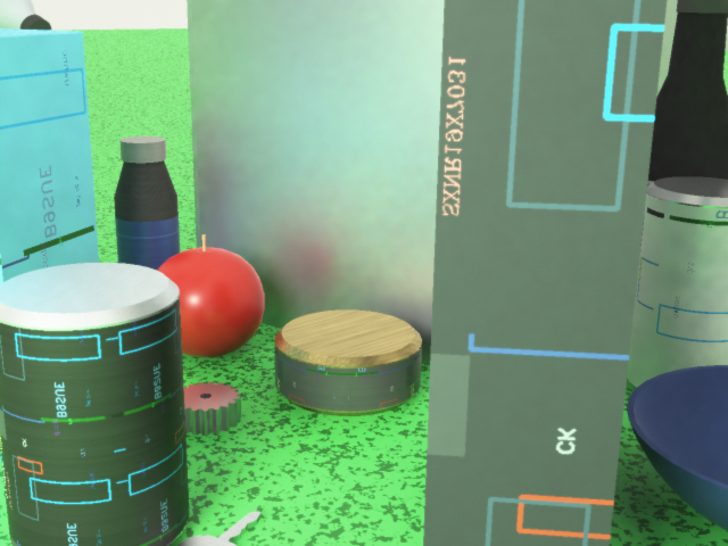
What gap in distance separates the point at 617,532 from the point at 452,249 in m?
0.200

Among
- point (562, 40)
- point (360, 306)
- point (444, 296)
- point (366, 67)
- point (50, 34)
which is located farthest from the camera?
point (360, 306)

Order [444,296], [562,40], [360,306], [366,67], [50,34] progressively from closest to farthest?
[562,40], [444,296], [50,34], [366,67], [360,306]

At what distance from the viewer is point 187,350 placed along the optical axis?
1.859ft

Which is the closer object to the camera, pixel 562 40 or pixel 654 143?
pixel 562 40

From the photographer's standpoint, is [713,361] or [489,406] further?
[713,361]

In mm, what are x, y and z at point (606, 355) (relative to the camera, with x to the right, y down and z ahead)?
(71, 24, 271)

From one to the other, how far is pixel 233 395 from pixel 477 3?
30.5 cm

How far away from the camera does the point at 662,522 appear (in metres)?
0.412

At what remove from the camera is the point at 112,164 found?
1.216 m

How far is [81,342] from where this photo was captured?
33.6cm

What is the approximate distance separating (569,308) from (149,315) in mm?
162

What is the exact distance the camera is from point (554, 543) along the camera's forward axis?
29.1 centimetres

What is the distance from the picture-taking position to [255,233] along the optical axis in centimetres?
63.1

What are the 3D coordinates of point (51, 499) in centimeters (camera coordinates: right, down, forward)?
(-11.9, 8.7, 35.5)

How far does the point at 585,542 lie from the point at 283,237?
0.367 metres

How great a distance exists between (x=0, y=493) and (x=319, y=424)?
0.161 metres

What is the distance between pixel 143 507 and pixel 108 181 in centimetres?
80.1

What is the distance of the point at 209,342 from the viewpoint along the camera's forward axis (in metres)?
0.560

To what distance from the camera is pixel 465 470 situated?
28.7 cm

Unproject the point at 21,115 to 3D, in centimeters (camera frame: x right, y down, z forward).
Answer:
(-17.2, -7.9, 46.5)

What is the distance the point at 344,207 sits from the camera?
1.923 ft

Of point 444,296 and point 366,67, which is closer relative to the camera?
point 444,296
